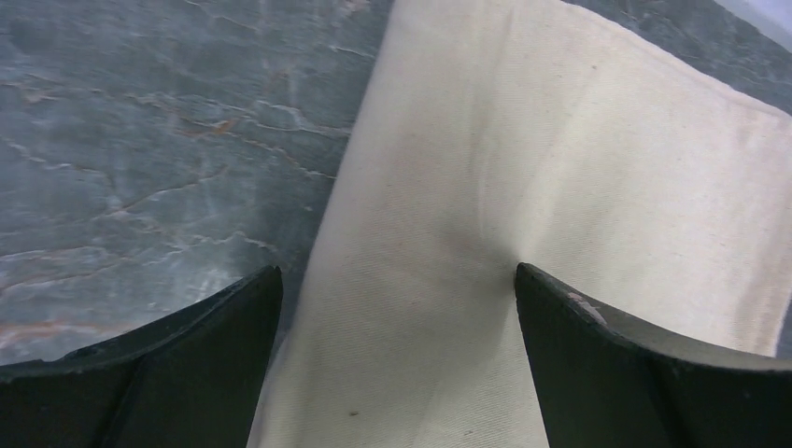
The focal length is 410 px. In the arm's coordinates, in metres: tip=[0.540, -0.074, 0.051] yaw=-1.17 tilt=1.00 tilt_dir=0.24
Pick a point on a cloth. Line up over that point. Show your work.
Cloth: pixel (551, 151)
Going straight down, the gripper lands at: (393, 275)
Gap right in the picture: about 0.068 m
Gap up in the picture: about 0.050 m
Picture right, in the arm's axes = (cos(yaw), sin(yaw)) = (cos(-1.17), sin(-1.17)) = (0.390, -0.921)
Picture up, in the arm's axes = (-sin(yaw), cos(yaw)) = (0.921, 0.390)
Move = gap right * picture right + gap up * picture up = 0.068 * (0.390, -0.921) + 0.050 * (0.921, 0.390) = (0.073, -0.043) m
Goal = tip + move = (0.540, -0.074) + (0.073, -0.043) = (0.613, -0.117) m
Length of the move = sqrt(0.073^2 + (-0.043)^2) = 0.085 m
Lined up already (within 0.02 m)? 0.085 >= 0.02, so no
